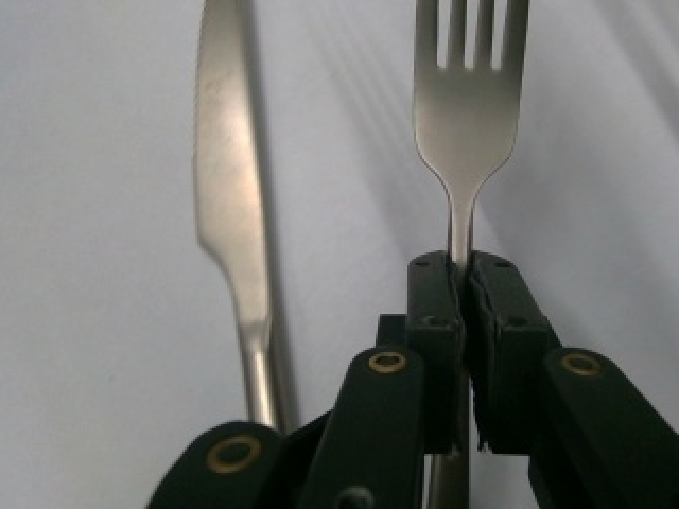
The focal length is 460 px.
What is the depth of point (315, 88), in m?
0.139
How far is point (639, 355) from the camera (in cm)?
12.9
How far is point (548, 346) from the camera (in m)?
0.072
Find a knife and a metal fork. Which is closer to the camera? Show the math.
Knife: pixel (225, 158), depth ≈ 13.6 cm
Metal fork: pixel (465, 96), depth ≈ 8.1 cm
Depths: 8.1 < 13.6
Closer to the camera: metal fork
